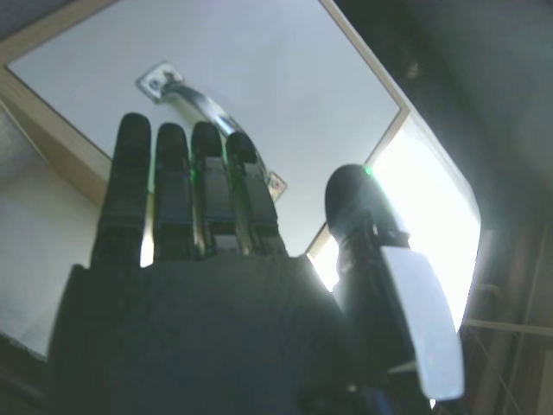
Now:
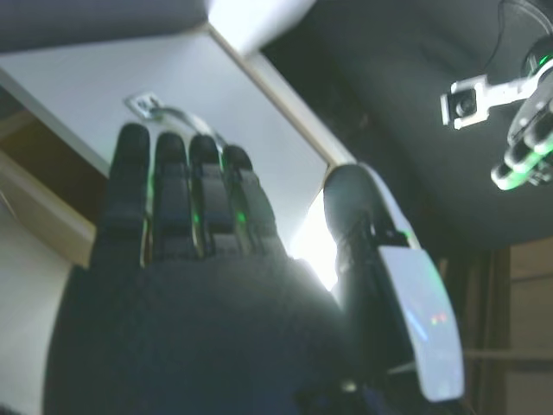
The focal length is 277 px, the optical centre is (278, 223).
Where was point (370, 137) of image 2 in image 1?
[434, 83]
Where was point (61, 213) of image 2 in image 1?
[89, 157]
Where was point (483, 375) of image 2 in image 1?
[519, 350]
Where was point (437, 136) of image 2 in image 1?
[519, 83]
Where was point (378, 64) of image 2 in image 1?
out of view
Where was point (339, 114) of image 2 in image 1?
[399, 55]
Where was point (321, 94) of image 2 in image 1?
[380, 30]
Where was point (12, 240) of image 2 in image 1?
[46, 189]
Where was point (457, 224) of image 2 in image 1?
[525, 190]
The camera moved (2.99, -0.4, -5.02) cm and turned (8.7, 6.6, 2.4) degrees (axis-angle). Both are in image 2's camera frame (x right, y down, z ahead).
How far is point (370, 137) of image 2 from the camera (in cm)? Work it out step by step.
Match in image 1: (434, 83)
Lens distortion: too large to triangulate
Depth by eye: about 88.5 cm
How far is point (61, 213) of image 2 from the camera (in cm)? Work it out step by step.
Match in image 1: (89, 157)
Lens distortion: too large to triangulate
Depth by eye: about 21.0 cm
